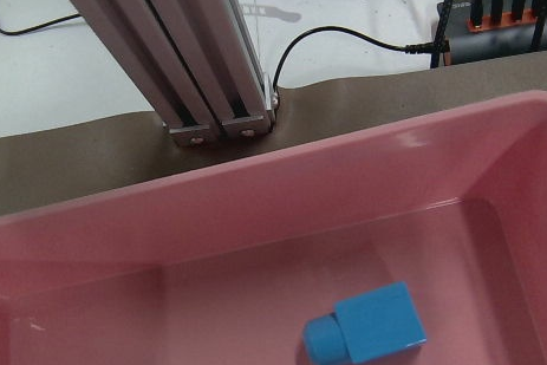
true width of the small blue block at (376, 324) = 31 mm
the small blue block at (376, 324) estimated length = 57 mm
